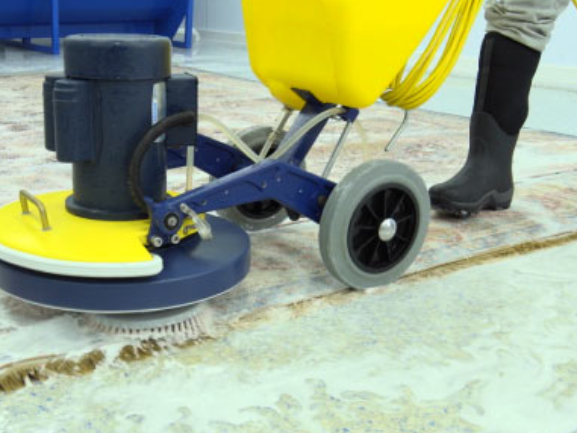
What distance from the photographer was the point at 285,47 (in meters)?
1.10

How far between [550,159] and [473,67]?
2.41m

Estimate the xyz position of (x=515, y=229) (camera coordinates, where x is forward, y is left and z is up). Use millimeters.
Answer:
(1449, -419, -25)

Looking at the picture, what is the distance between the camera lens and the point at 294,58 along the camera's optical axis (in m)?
1.10

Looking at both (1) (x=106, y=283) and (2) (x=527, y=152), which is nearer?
(1) (x=106, y=283)

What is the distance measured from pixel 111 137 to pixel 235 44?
498 cm

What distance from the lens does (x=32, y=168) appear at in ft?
5.68

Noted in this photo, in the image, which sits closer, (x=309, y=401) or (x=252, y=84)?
(x=309, y=401)

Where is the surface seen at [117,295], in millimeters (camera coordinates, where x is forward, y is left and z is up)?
(870, 201, -93)

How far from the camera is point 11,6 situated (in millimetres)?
4387

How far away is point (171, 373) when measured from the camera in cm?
86

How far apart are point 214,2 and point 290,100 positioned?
5.18 metres

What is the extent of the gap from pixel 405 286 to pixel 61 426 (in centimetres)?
59

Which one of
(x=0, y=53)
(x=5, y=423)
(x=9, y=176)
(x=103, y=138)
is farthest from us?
(x=0, y=53)

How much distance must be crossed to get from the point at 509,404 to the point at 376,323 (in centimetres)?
23

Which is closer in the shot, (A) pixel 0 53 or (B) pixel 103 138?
(B) pixel 103 138

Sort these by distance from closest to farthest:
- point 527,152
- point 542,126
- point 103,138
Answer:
point 103,138
point 527,152
point 542,126

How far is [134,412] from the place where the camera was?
2.54 feet

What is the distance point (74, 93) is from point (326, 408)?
470 millimetres

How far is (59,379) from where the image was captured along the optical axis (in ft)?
2.72

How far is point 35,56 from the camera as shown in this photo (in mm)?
4488

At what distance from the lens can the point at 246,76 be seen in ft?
12.2

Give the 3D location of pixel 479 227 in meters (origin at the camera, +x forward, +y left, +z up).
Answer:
(1.45, -0.35, -0.02)
